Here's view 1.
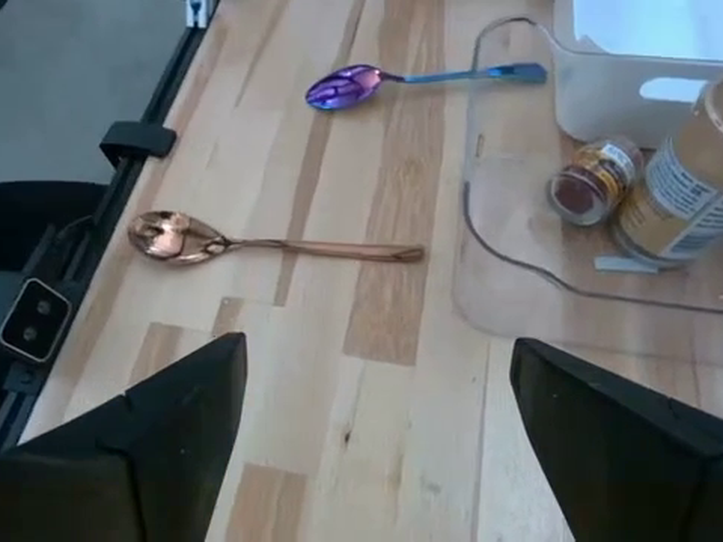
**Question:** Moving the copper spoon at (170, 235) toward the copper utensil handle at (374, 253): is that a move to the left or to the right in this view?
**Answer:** right

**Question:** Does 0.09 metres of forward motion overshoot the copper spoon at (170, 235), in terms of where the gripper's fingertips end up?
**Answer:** no

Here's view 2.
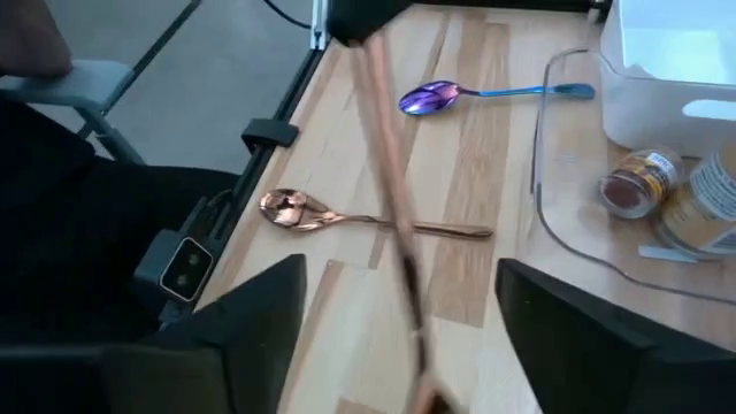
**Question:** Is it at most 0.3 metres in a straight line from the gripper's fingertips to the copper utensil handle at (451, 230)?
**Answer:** yes

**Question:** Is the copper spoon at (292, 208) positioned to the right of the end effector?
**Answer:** no

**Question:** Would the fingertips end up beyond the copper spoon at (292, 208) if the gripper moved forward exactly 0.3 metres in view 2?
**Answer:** yes

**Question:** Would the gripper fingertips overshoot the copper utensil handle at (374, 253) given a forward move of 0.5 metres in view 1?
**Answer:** yes

